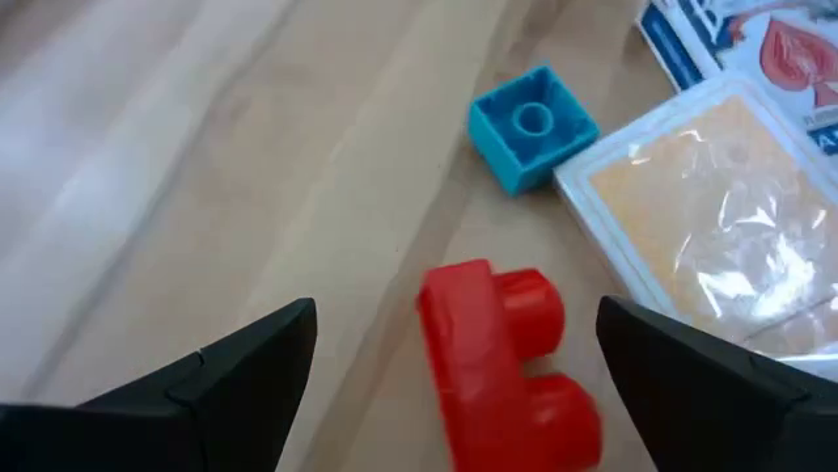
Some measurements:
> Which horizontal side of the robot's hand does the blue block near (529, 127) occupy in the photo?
right
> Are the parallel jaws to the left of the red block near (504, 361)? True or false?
True
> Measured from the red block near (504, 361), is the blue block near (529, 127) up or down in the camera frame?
up
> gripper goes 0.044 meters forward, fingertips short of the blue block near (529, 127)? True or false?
True
